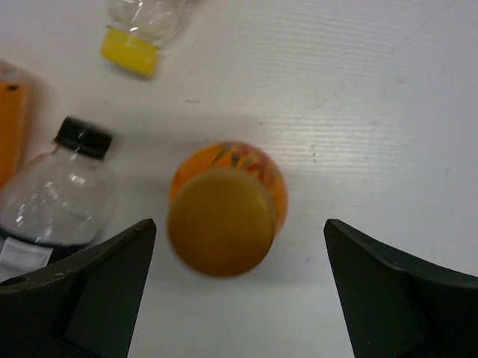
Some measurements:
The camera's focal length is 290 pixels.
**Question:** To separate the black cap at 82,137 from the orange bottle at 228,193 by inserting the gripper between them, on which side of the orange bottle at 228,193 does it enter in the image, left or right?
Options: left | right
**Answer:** left

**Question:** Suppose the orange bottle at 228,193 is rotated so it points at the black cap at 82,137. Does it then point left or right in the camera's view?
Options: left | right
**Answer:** left

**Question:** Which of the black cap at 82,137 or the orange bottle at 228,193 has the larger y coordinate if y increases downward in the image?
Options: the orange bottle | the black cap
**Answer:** the orange bottle

